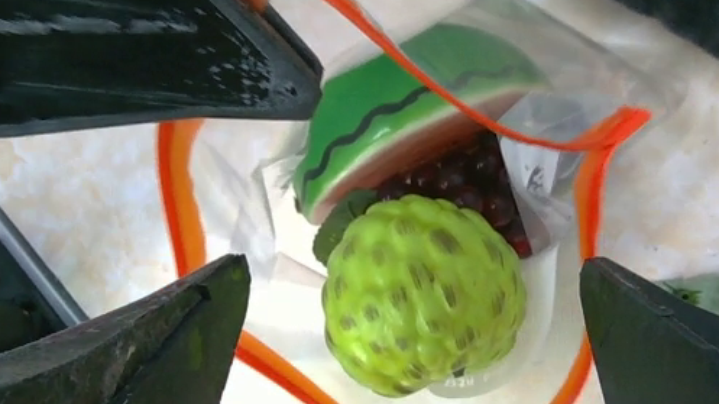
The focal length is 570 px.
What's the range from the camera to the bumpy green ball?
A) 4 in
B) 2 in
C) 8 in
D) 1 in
C) 8 in
